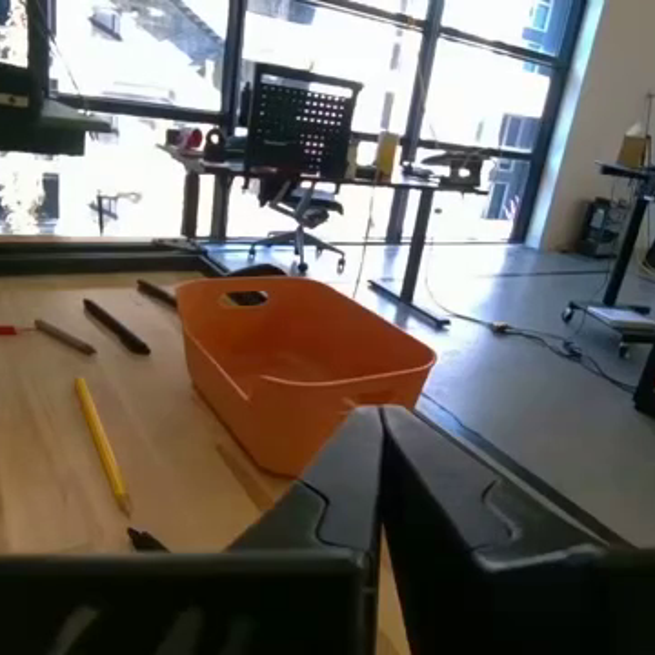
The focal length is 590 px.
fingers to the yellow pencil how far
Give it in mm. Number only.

406

